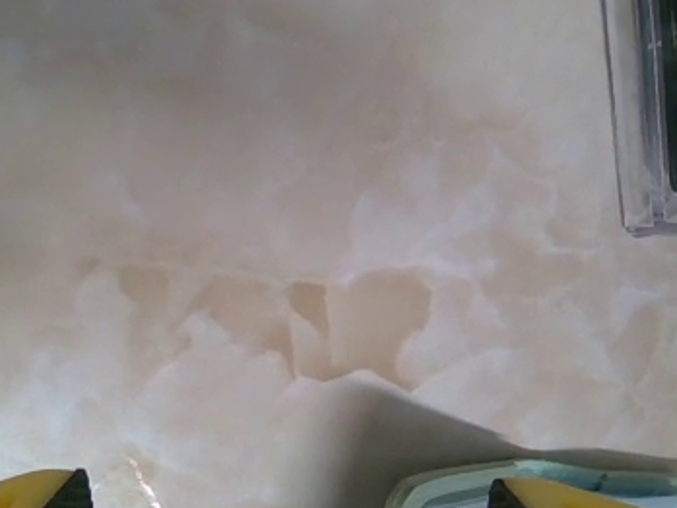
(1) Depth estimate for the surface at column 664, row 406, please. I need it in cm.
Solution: 25 cm.
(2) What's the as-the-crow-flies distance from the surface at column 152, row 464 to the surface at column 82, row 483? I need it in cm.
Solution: 6 cm.
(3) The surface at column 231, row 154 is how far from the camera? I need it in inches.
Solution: 5 in.
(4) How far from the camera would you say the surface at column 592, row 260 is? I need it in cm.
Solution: 21 cm.
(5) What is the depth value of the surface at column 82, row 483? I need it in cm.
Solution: 9 cm.
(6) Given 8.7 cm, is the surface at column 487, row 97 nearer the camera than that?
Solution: No.
